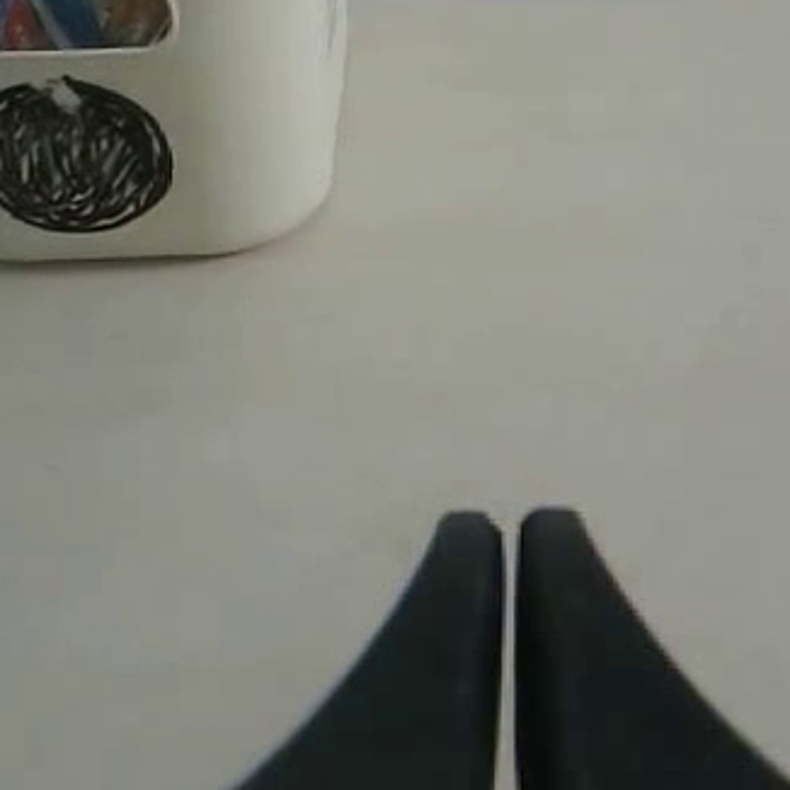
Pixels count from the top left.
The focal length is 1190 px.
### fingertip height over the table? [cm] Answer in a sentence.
I'd estimate 17.1 cm.

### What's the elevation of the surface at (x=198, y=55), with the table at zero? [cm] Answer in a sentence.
Its height is 9.2 cm.

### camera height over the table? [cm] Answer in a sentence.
It's 26.7 cm up.

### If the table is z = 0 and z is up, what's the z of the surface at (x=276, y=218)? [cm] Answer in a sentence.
Its height is 1.5 cm.

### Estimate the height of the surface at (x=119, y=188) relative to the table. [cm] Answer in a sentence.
It's 3.9 cm up.

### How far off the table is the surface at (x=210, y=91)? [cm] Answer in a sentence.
It's 7.7 cm up.

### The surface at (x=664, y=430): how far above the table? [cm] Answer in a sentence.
Its height is 0.0 cm.

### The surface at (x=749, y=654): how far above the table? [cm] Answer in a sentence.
It's 0.0 cm up.

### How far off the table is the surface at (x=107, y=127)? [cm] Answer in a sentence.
It's 6.4 cm up.

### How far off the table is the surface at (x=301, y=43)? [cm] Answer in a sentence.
It's 8.3 cm up.

